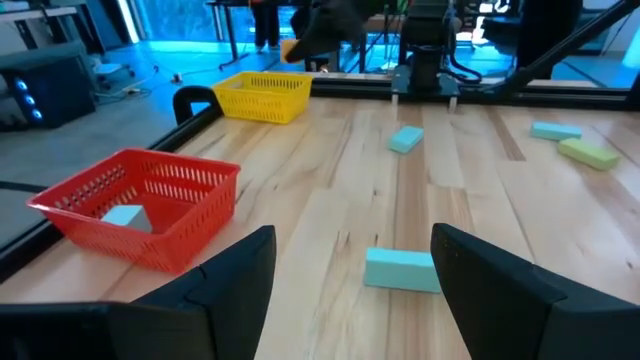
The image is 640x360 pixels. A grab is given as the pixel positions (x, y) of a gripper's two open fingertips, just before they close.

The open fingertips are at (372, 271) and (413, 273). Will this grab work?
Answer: No

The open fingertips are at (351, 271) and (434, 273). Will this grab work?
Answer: Yes

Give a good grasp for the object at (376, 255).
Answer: [[346, 272], [450, 282]]

